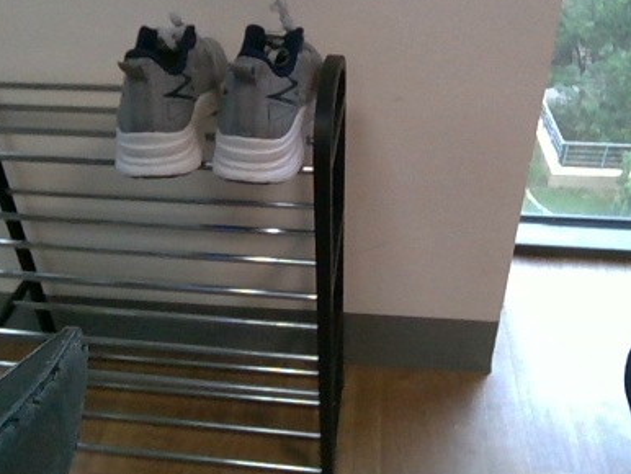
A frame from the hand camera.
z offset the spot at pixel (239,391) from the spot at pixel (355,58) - 34.8 cm.
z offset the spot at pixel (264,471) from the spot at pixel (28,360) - 81.4 cm.
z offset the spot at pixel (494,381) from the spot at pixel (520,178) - 31.4 cm.
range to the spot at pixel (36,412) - 8.3 cm.
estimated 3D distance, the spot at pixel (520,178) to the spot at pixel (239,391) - 52.2 cm.
